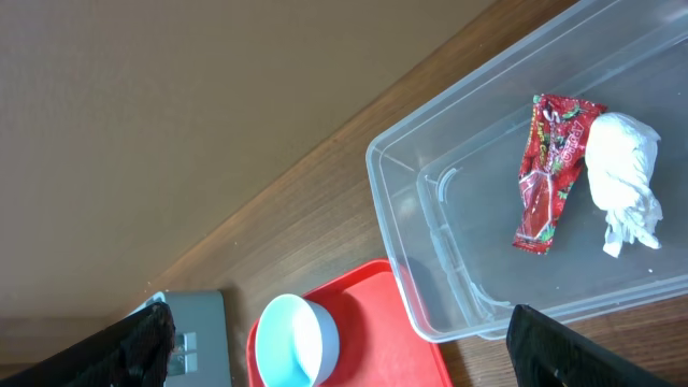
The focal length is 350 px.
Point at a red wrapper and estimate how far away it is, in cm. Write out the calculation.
Position in the image: (564, 116)
Endpoints: (513, 244), (572, 98)
Span in the image = √((572 - 513)² + (244 - 98)²) = 157 px
True span ≈ 13.4 cm
Depth = focal length × true span / span in the image = 350 × 13.4 / 157 = 29.9 cm
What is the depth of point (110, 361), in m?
0.07
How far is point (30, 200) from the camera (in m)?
0.49
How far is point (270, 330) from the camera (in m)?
0.46
